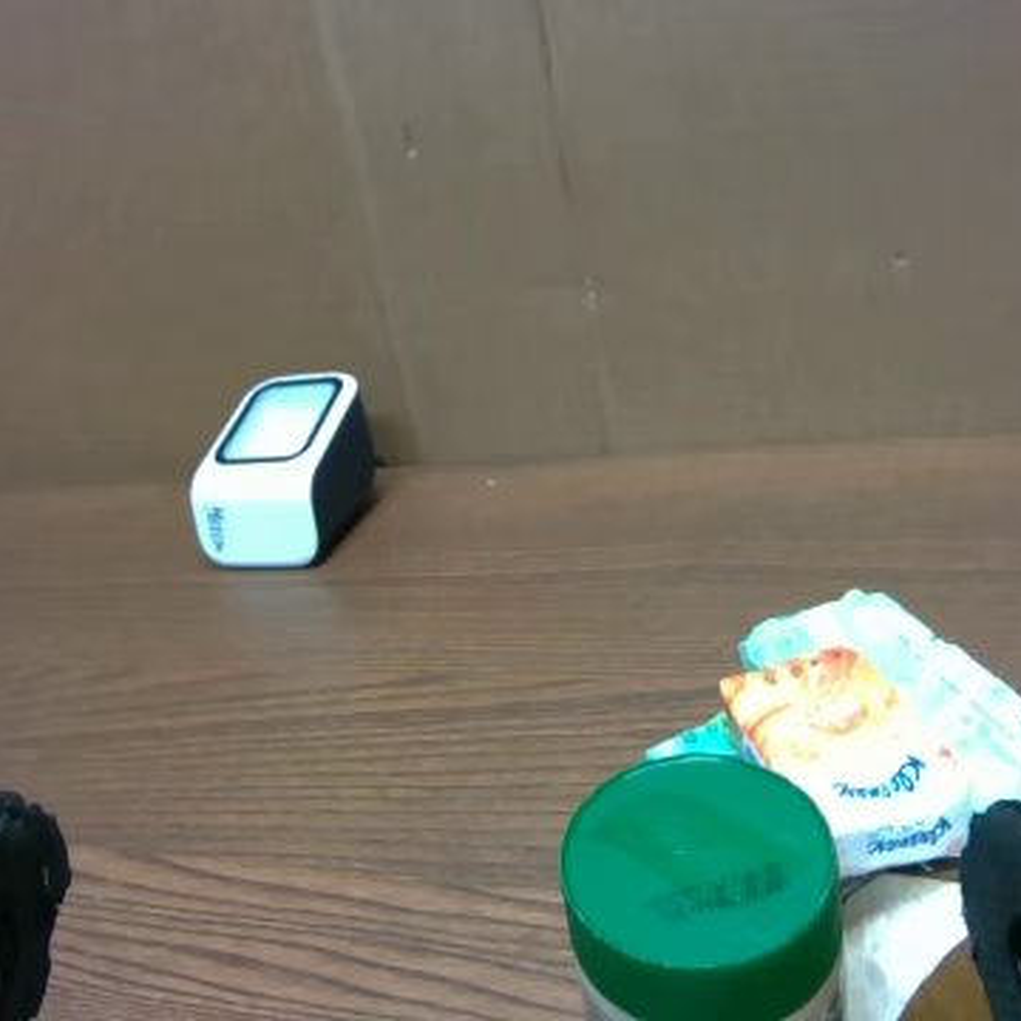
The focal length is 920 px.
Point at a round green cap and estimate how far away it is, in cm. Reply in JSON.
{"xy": [696, 846], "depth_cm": 21.8}
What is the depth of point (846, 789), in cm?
26.9
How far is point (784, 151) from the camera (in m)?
0.54
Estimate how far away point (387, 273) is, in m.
0.64
